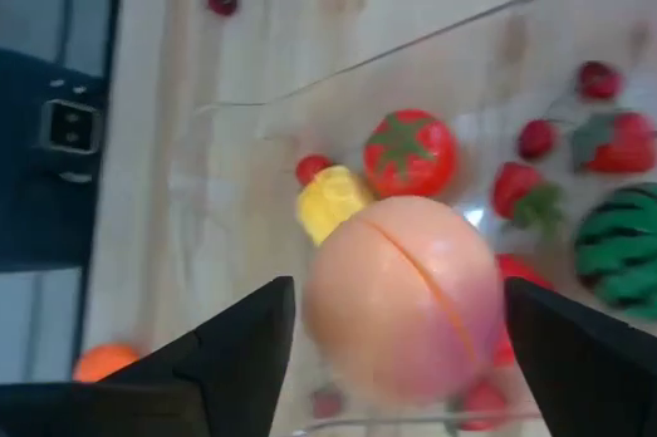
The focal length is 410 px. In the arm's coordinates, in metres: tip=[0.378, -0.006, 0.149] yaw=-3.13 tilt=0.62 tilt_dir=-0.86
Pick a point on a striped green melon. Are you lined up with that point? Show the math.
Striped green melon: pixel (653, 250)
Going straight down, the gripper lands at: (497, 278)
Error right in the image ~ 0.071 m
Error up in the image ~ 0.013 m
Image right, in the arm's axes = (cos(yaw), sin(yaw)) = (cos(-3.13), sin(-3.13)) = (-1.000, -0.012)
Image up, in the arm's axes = (-sin(yaw), cos(yaw)) = (0.012, -1.000)
Move = error right * image right + error up * image up = 0.071 * (-1.000, -0.012) + 0.013 * (0.012, -1.000) = (-0.071, -0.014) m
Goal = tip + move = (0.378, -0.006) + (-0.071, -0.014) = (0.307, -0.020) m
Distance to move = sqrt((-0.071)**2 + (-0.014)**2) = 0.072 m
Lined up (within 0.02 m)? 0.072 >= 0.02, so no
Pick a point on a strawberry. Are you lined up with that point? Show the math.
Strawberry: pixel (614, 145)
Going straight down, the gripper lands at: (497, 278)
Error right in the image ~ 0.064 m
Error up in the image ~ 0.067 m
Image right, in the arm's axes = (cos(yaw), sin(yaw)) = (cos(-3.13), sin(-3.13)) = (-1.000, -0.012)
Image up, in the arm's axes = (-sin(yaw), cos(yaw)) = (0.012, -1.000)
Move = error right * image right + error up * image up = 0.064 * (-1.000, -0.012) + 0.067 * (0.012, -1.000) = (-0.063, -0.068) m
Goal = tip + move = (0.378, -0.006) + (-0.063, -0.068) = (0.315, -0.074) m
Distance to move = sqrt((-0.063)**2 + (-0.068)**2) = 0.093 m
Lined up (within 0.02 m)? 0.093 >= 0.02, so no
